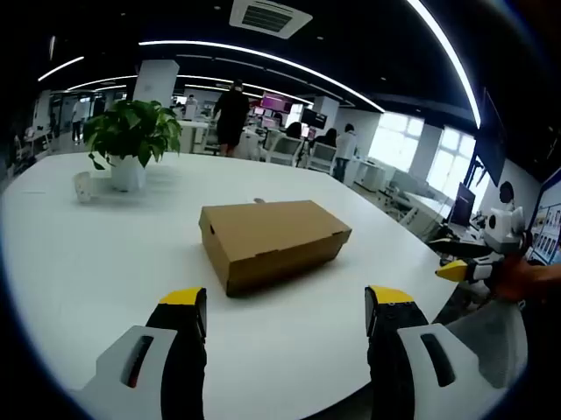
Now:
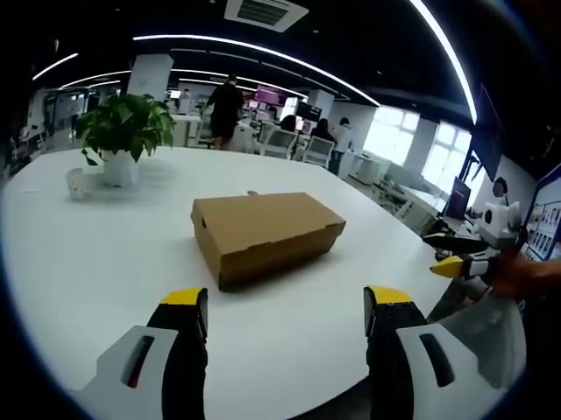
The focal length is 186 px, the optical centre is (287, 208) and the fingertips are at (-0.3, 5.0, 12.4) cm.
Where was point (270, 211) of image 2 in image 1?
[277, 219]
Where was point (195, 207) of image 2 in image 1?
[203, 214]
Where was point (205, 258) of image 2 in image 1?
[213, 265]
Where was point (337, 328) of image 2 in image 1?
[341, 334]
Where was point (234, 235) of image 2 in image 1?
[242, 242]
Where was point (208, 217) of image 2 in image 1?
[216, 224]
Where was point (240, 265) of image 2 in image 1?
[248, 272]
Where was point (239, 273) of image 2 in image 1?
[247, 280]
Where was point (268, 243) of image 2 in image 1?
[276, 251]
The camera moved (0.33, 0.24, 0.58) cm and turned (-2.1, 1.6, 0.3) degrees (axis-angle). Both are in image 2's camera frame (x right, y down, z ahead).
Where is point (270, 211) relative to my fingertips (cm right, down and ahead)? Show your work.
Match in image 1: (277, 219)
Lens distortion: small
Without the rotation = (277, 219) rotated by (2.1, -1.6, -0.3) degrees = (272, 212)
Disparity in x = 272 - 270 = 2 px, too small to triangulate
Depth ≈ 36.7 cm
Right of the camera = (x - centre x) × depth / focal length = (270 - 287) × 36.7 / 186 = -3.4 cm
Down from the camera = (y - centre y) × depth / focal length = (211 - 208) × 36.7 / 186 = 0.6 cm
From the fingertips = (right, down, depth) - fingertips = (-3.4, 0.6, 36.7) - (-0.3, 5.0, 12.4) = (-3.1, -4.4, 24.3) cm
Between the fingers? no
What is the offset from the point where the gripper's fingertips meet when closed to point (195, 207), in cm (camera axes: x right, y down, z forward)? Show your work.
Match in image 1: (203, 214)
Lens distortion: small
Without the rotation = (203, 214) rotated by (2.1, -1.6, -0.3) degrees = (197, 208)
Disparity in x = 197 - 195 = 2 px, too small to triangulate
Depth ≈ 32.2 cm
Right of the camera ≈ -17.6 cm
Down from the camera ≈ -0.1 cm
From the fingertips = (right, down, depth) - fingertips = (-17.6, -0.1, 32.2) - (-0.3, 5.0, 12.4) = (-17.3, -5.1, 19.8) cm
Between the fingers? no
